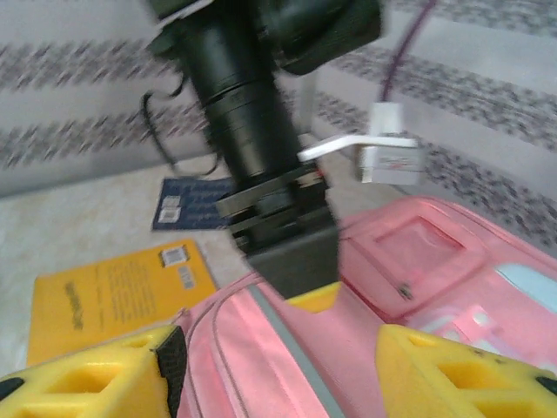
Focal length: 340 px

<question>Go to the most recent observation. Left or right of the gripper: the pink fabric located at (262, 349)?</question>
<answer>left</answer>
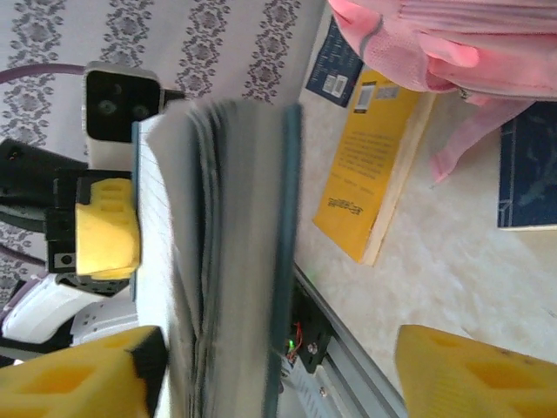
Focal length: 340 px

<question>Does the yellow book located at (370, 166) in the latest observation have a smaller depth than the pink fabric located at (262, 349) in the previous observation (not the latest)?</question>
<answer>No.</answer>
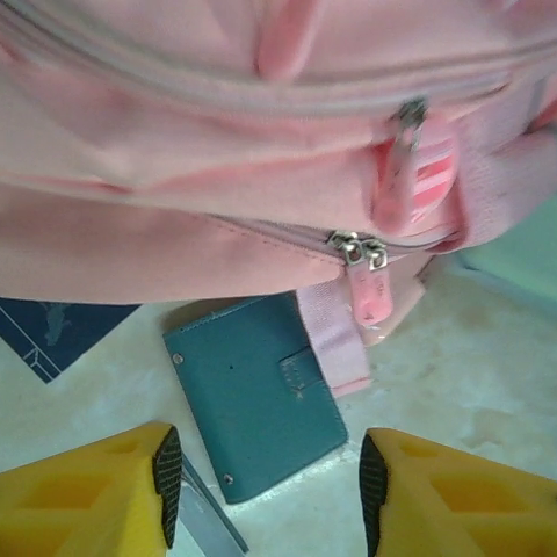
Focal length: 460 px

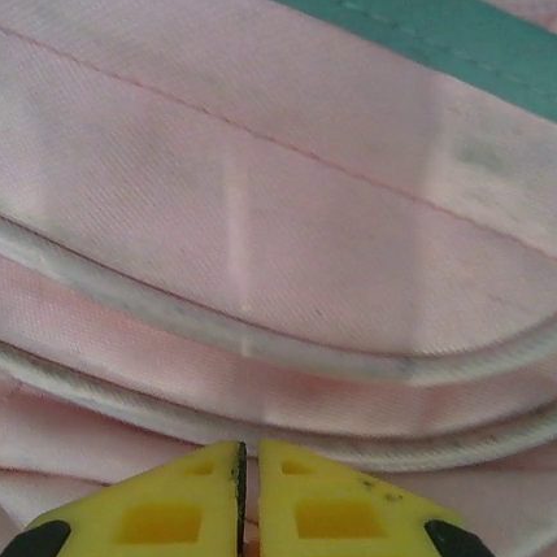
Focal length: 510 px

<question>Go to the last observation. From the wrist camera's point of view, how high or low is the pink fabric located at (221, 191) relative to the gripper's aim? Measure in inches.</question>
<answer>2 up</answer>
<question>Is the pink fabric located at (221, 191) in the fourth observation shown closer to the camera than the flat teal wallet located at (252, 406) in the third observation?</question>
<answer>Yes.</answer>
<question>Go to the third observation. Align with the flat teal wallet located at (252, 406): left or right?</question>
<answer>left</answer>
